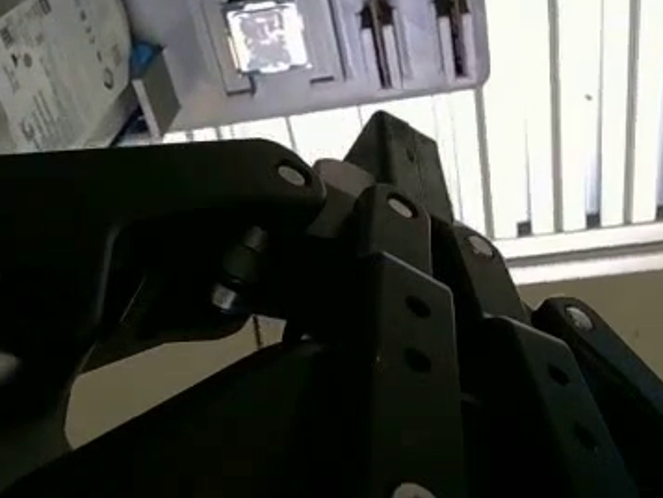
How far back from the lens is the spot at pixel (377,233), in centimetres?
10.5
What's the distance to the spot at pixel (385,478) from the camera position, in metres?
0.069
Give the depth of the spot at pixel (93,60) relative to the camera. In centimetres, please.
31.2
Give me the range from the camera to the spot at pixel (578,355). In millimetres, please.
107
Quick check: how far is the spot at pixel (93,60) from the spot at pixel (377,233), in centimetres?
24.7
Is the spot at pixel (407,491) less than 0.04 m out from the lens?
no
